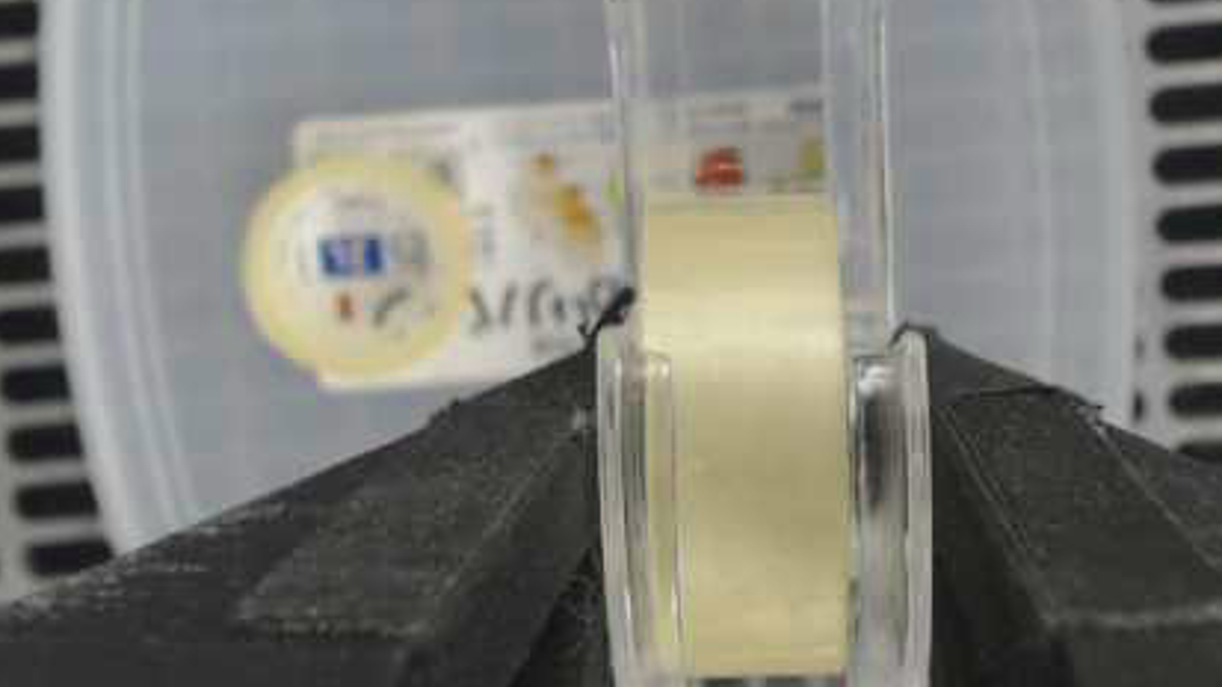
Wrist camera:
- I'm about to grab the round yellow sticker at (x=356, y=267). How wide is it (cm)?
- Probably around 4.2 cm.
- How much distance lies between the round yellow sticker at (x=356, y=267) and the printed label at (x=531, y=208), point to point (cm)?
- They're about 3.6 cm apart.
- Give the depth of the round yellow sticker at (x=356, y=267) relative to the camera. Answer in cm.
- Around 36.9 cm.
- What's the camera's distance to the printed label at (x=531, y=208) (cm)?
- It's about 36.9 cm away.
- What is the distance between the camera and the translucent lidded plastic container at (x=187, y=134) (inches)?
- About 14.3 in from the camera.
